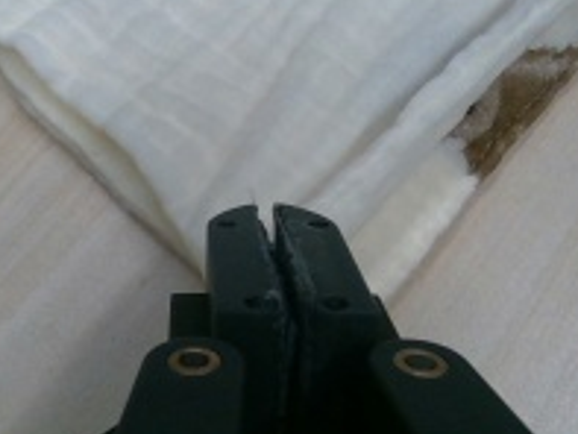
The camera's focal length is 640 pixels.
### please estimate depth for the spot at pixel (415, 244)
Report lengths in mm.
The depth is 131 mm.

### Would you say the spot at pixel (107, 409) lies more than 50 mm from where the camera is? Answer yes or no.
Yes.

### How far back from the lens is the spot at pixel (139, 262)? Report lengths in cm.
Roughly 13 cm.

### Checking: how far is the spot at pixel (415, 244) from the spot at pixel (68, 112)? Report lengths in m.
The distance is about 0.08 m.

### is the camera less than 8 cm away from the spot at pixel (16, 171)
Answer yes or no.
No.

